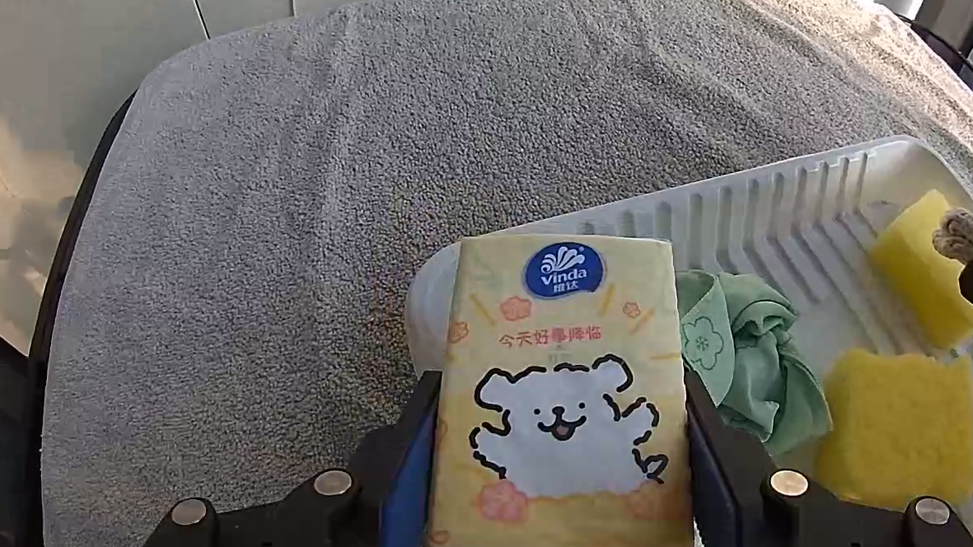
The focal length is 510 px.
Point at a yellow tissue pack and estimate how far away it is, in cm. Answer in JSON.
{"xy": [558, 400], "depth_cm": 9.9}
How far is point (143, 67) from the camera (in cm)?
34.2
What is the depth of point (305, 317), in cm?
17.6
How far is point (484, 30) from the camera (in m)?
0.297
